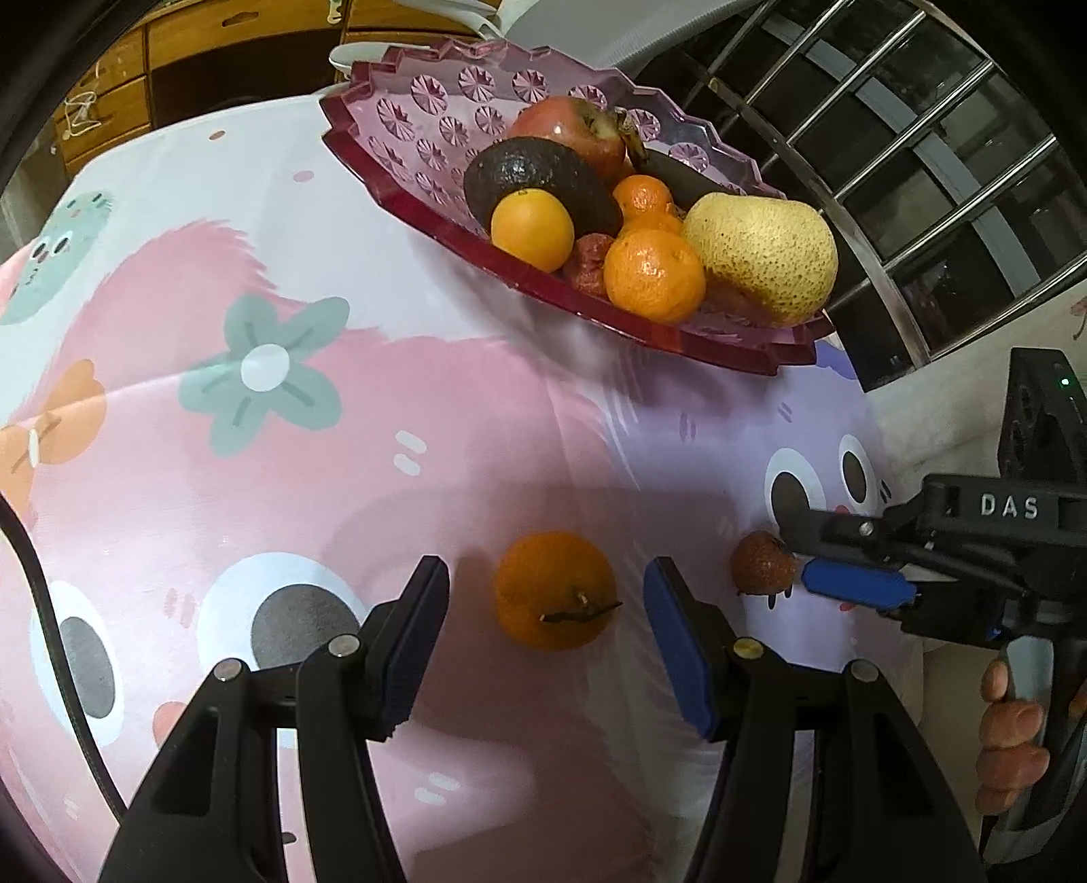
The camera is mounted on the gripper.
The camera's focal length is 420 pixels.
If a vertical line swept across the image from left to right, which would it hit last: the yellow pear at x=763, y=255 or the loose orange at x=554, y=589?

The yellow pear

Pushing the loose orange at x=554, y=589 over toward the yellow pear at x=763, y=255: left or right, camera view?

Right

